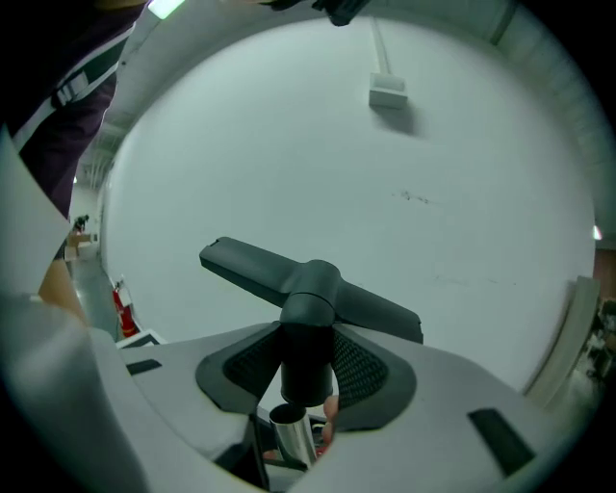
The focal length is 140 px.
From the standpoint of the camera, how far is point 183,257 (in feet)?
1.279

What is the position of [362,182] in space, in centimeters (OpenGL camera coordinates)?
(10.3, 12.4, -25.6)

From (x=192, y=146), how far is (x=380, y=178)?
0.610 metres

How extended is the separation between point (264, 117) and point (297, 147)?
0.152 m

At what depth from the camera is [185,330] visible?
40.6 cm

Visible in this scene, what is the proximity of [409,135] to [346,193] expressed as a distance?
0.192 meters

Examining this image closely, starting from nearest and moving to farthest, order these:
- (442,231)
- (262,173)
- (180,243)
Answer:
(442,231) < (262,173) < (180,243)

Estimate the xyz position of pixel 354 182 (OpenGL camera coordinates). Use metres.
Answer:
(0.089, 0.124, -0.259)

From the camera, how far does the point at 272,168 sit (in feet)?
0.982

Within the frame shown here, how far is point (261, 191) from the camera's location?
31.0 centimetres

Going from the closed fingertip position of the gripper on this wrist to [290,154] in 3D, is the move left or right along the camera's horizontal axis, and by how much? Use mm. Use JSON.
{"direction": "left", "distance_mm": 34}

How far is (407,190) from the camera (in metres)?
0.234

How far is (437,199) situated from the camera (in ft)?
0.717

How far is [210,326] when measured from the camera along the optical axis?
0.360 meters

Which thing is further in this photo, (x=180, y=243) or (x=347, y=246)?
(x=180, y=243)

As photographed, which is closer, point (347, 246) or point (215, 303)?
point (347, 246)

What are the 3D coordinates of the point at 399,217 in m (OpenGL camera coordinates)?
(0.170, 0.056, -0.242)

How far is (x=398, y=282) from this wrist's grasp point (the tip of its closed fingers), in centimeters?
23.2

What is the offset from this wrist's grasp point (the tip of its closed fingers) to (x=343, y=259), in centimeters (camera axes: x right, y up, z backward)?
(7.4, 2.9, -16.9)

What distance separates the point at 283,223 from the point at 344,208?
0.128 m

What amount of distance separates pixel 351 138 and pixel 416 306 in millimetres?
368

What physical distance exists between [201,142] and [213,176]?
17.1cm

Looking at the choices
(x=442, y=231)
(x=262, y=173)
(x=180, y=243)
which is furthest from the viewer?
(x=180, y=243)

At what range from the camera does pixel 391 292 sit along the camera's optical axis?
10.02 inches

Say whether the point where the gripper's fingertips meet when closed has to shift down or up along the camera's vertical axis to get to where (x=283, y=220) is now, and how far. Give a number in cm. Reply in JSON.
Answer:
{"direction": "up", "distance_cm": 10.8}

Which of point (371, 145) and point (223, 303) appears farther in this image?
point (223, 303)

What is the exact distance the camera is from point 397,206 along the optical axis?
24.2 cm
